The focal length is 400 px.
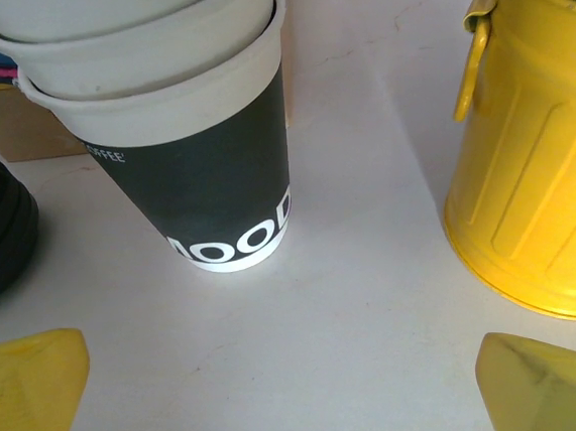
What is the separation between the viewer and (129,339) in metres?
0.178

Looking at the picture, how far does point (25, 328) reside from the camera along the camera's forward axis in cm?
18.9

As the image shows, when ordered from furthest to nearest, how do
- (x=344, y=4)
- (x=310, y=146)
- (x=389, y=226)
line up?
(x=344, y=4), (x=310, y=146), (x=389, y=226)

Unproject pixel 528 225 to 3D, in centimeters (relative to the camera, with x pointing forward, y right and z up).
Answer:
(13.5, 8.1, -0.3)

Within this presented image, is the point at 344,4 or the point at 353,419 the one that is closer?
the point at 353,419

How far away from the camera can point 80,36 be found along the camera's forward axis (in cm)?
8.3

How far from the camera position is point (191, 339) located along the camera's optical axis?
0.570 feet

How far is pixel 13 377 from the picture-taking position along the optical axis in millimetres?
70

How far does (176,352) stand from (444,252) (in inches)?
5.05

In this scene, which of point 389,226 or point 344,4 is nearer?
point 389,226

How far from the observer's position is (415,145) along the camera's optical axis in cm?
22.8

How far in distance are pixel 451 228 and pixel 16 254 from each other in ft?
0.693

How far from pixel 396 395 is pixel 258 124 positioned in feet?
0.365

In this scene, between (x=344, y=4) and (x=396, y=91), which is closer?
(x=396, y=91)

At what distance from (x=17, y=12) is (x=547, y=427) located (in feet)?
0.431

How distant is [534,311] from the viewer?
16.1 cm

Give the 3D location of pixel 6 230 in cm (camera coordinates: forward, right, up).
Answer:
(18.7, -13.6, -0.7)

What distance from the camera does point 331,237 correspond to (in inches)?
7.78

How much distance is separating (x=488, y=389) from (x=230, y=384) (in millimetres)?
101

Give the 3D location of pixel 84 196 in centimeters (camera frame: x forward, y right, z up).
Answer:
(24.1, -12.6, 1.2)

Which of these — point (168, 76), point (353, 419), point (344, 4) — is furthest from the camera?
point (344, 4)

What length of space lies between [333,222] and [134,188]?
10.3 centimetres

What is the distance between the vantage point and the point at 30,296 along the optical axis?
200mm
